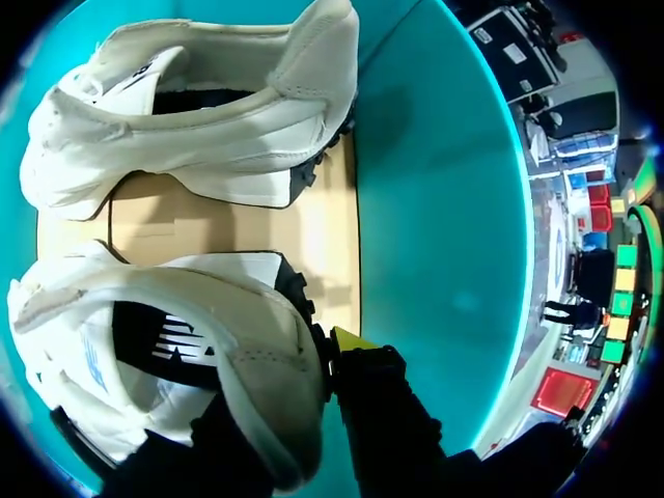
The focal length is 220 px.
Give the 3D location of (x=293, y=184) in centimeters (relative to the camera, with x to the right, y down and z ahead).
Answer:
(-2.0, -4.1, 13.4)

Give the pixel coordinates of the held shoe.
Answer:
(209,343)

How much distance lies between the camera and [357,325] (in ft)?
0.585

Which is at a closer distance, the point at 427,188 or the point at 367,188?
the point at 427,188

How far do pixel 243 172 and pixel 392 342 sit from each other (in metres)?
0.140

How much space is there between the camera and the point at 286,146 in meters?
0.089

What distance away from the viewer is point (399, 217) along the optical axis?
12.5 centimetres

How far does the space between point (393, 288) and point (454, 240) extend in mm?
58

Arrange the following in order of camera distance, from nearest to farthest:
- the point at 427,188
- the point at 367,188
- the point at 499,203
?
1. the point at 499,203
2. the point at 427,188
3. the point at 367,188

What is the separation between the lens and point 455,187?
0.083 m

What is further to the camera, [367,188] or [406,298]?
[367,188]

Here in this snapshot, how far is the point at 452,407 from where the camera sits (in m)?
0.076

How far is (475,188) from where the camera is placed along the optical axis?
0.073m

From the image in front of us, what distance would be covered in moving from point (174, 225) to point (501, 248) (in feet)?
0.625

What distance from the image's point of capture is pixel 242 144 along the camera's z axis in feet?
0.251

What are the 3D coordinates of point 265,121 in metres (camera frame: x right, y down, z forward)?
(-0.021, -0.044, 0.066)

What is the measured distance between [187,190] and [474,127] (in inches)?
7.07

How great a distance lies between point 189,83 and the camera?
3.53 inches
